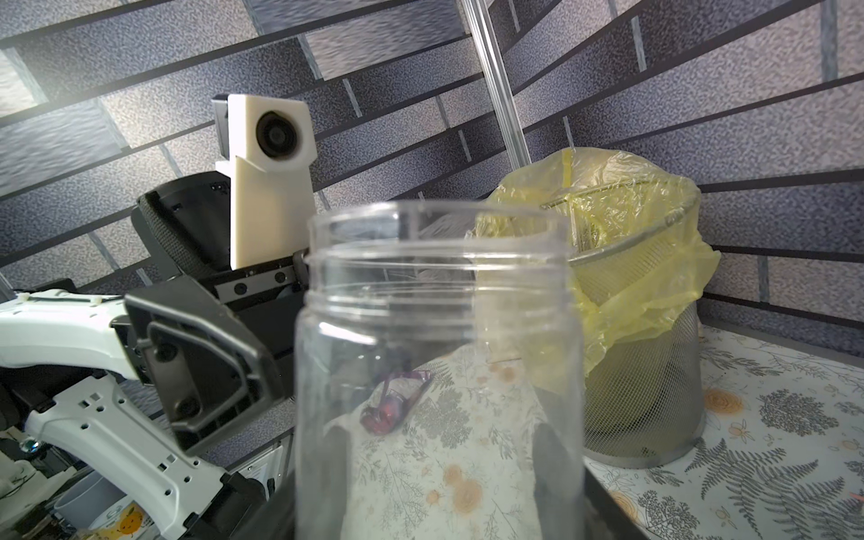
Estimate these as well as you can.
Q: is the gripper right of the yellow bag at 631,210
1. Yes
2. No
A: 2
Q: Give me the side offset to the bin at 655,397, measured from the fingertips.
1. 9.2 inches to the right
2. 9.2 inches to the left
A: 1
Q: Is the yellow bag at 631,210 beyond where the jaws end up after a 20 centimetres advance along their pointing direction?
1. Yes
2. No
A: 1
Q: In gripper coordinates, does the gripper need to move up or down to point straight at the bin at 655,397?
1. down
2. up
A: 1
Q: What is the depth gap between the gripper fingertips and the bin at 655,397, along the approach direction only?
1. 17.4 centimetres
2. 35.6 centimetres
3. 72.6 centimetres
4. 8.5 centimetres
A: 1
